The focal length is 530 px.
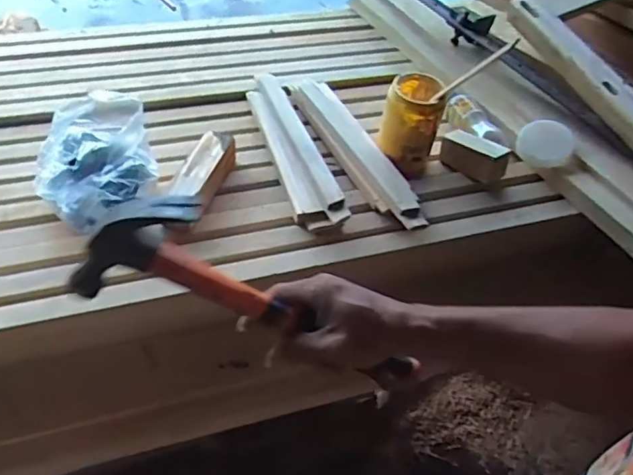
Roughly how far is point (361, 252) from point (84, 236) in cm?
40.4

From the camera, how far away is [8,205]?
78.4 cm

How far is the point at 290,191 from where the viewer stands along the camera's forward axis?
2.679ft

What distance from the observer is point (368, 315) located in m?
0.451

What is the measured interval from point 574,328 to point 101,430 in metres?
0.597

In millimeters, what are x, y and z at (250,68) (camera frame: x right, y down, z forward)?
(-130, -332, 1033)

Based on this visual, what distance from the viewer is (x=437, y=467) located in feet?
4.825

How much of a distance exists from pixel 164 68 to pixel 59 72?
189mm

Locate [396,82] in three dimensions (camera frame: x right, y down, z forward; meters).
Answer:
(0.127, -0.244, 0.833)

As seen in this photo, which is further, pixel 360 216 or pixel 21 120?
pixel 21 120

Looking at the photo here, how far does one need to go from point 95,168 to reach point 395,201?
438 mm

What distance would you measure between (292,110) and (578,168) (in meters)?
0.492

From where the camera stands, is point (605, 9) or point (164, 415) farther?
point (605, 9)

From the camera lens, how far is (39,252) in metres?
0.737

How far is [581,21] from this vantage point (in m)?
1.015

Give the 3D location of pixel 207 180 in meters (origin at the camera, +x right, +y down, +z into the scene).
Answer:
(-0.168, -0.088, 0.808)

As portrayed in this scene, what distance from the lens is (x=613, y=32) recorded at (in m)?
1.009

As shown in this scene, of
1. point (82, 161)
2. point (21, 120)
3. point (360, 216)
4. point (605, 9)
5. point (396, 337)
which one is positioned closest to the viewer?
point (396, 337)

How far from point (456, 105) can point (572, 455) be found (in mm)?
1125

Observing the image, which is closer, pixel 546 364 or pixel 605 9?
pixel 546 364

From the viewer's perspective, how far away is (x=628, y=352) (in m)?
0.450

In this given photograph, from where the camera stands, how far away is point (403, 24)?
109.4cm

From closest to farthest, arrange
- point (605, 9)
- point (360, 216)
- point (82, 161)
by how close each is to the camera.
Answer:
point (82, 161) < point (360, 216) < point (605, 9)
